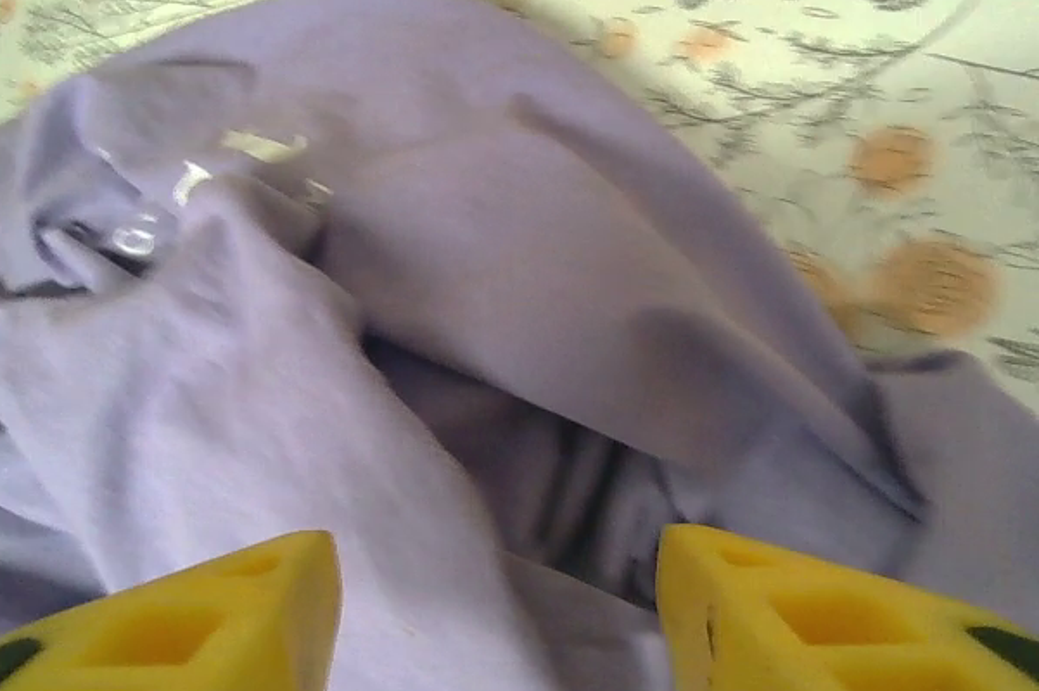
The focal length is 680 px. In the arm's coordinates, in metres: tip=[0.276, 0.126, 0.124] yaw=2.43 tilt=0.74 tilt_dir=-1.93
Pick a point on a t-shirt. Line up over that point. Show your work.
T-shirt: pixel (505, 268)
Spot straight below the gripper: (590, 521)
Gap right in the image: about -0.014 m
Gap up in the image: about 0.059 m
Image right, in the arm's axes = (cos(yaw), sin(yaw)) = (cos(2.43), sin(2.43)) = (-0.757, 0.653)
Image up, in the arm's axes = (-sin(yaw), cos(yaw)) = (-0.653, -0.757)
Move = gap right * image right + gap up * image up = -0.014 * (-0.757, 0.653) + 0.059 * (-0.653, -0.757) = (-0.028, -0.054) m
Target = tip + move = (0.276, 0.126) + (-0.028, -0.054) = (0.248, 0.072) m
Length of the move = sqrt((-0.028)^2 + (-0.054)^2) = 0.061 m
Lined up to begin with (within 0.02 m)? 0.061 >= 0.02, so no
